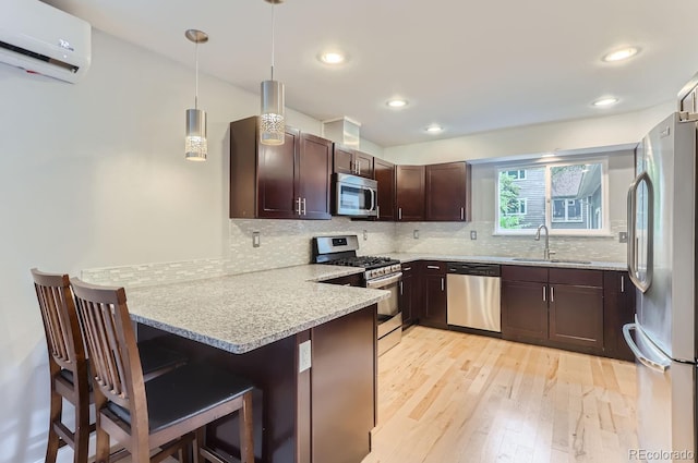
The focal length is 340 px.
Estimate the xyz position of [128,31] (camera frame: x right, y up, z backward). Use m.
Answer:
(-1.31, 1.19, -2.01)

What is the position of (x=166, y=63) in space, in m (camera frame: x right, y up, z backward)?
(-1.26, 1.16, -2.32)

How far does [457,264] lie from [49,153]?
376 centimetres

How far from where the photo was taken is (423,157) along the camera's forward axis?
4773 mm

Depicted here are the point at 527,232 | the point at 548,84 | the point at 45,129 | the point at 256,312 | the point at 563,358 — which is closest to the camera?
the point at 256,312

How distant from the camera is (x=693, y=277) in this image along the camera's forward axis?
1436 mm

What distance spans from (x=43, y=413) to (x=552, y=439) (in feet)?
9.49

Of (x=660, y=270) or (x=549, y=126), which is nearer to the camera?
(x=660, y=270)

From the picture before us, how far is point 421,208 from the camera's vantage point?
458cm

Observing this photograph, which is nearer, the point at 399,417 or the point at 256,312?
the point at 256,312

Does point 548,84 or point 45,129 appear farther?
point 548,84

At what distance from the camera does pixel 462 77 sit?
269cm

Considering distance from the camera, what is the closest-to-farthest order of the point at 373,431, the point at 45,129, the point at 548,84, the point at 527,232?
the point at 45,129
the point at 373,431
the point at 548,84
the point at 527,232

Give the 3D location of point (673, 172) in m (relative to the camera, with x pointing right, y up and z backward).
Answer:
(1.45, 0.26, -1.50)

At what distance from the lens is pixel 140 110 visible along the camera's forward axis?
2.18 m

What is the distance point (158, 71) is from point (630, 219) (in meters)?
3.15

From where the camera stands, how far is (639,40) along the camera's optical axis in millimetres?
2123

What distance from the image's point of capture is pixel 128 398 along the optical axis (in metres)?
1.13

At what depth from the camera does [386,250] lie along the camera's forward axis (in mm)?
4945

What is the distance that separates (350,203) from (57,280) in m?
2.56

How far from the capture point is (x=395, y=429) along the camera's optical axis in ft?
7.09

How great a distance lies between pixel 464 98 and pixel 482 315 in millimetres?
2381

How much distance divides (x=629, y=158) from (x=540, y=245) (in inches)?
51.0
